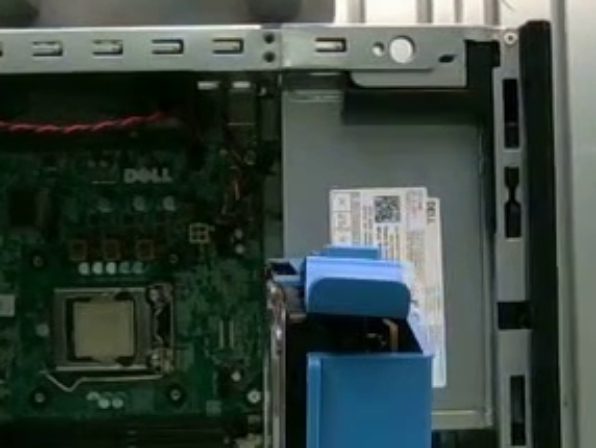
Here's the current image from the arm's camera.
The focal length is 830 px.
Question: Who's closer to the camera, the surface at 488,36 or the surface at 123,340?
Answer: surface at 488,36

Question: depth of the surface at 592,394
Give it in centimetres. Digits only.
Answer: 48.1

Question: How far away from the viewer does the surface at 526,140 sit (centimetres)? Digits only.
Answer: 30.9

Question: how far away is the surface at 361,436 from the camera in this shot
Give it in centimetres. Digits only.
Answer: 12.6

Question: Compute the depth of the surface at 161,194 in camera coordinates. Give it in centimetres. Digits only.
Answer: 45.3

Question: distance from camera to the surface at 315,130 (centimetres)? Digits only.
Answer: 31.7

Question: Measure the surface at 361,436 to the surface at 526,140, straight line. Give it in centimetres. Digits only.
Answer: 20.9

